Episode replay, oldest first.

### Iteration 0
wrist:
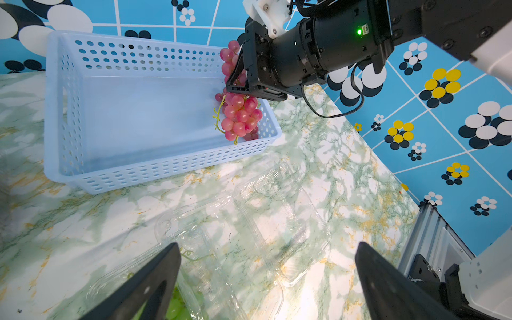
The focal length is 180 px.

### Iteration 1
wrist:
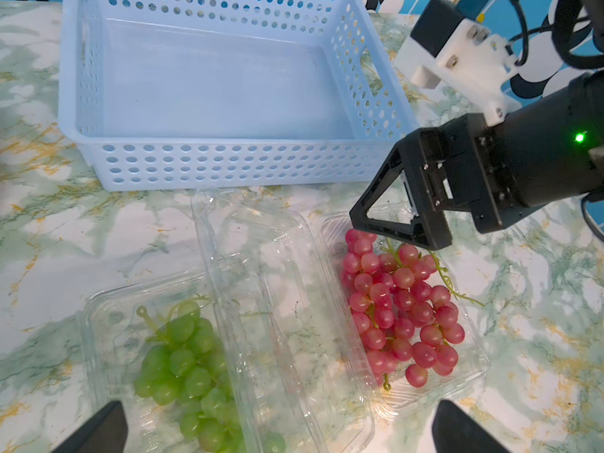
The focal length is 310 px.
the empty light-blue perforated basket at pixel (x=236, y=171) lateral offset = left by 37 mm
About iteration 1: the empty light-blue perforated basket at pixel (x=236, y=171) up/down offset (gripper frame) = up by 2 mm
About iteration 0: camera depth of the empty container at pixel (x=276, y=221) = 370 mm
